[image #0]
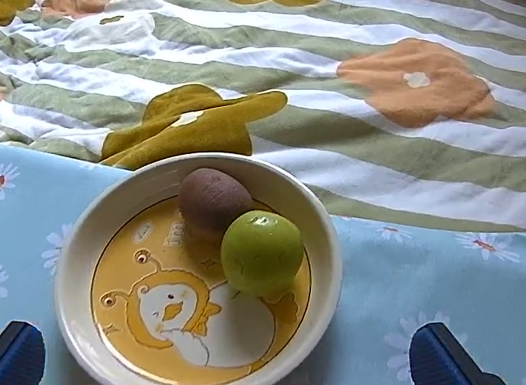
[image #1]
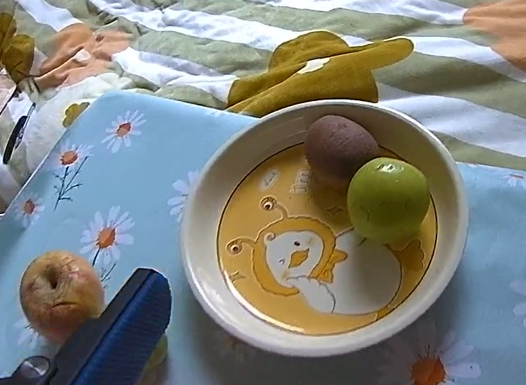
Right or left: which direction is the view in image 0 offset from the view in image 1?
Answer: right
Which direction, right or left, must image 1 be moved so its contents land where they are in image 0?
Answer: left
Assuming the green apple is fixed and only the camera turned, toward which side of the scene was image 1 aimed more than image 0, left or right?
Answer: left
